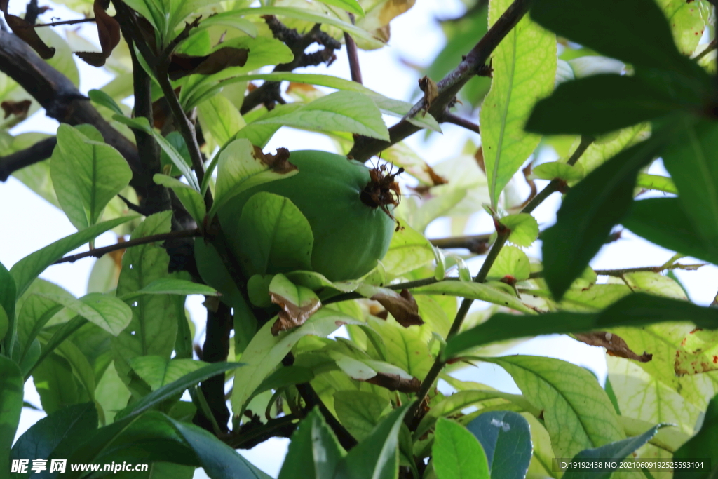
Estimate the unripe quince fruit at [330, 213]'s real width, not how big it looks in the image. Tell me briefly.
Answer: The unripe quince fruit at [330, 213]: about 53 mm.
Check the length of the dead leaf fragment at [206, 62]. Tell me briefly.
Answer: I'd say 36 mm.
